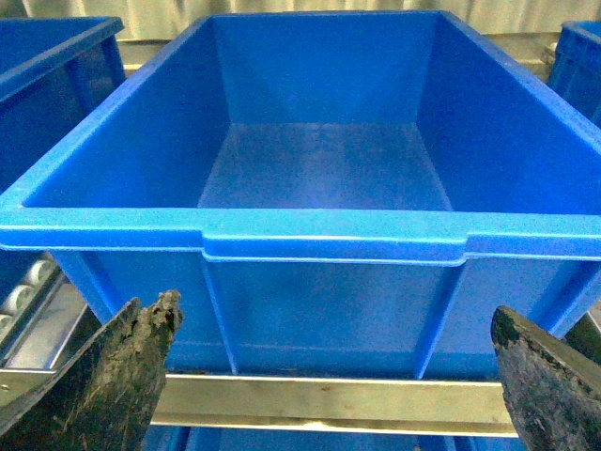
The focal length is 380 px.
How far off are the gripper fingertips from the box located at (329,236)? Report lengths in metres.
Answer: 0.063
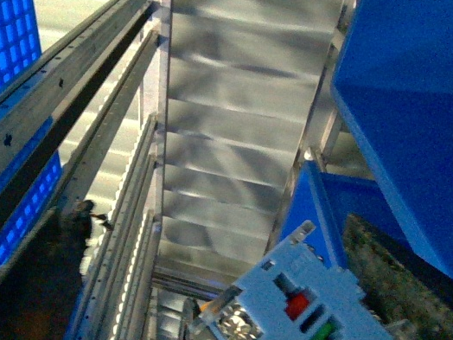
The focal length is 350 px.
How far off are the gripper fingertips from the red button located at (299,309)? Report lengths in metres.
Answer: 0.032
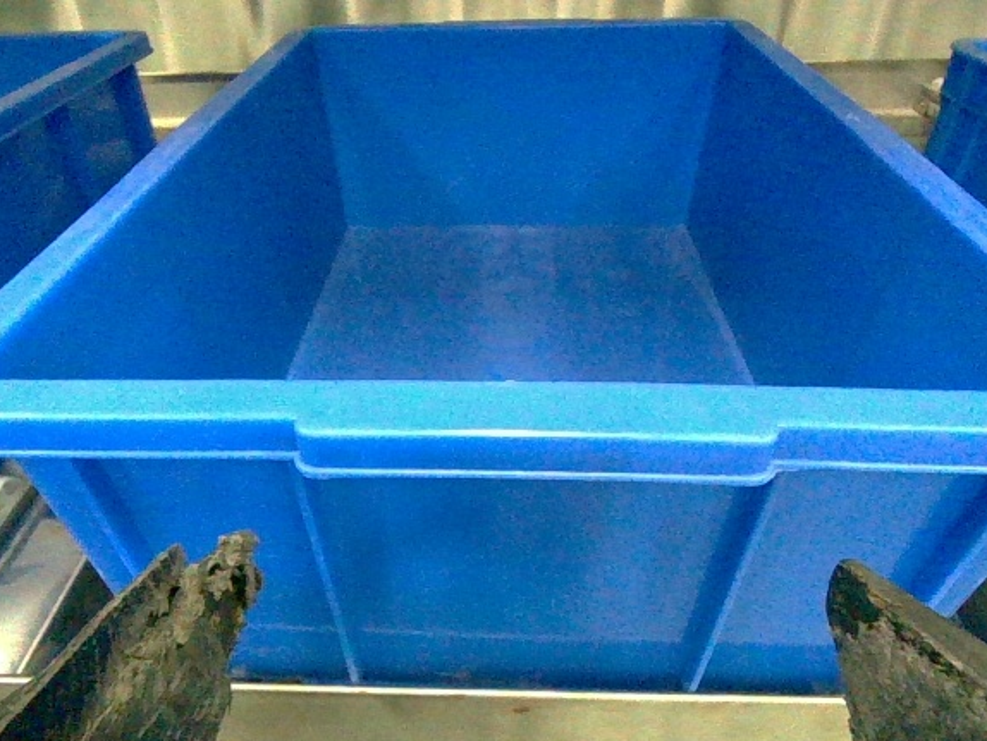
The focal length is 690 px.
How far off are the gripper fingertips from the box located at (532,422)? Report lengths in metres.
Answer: 0.067
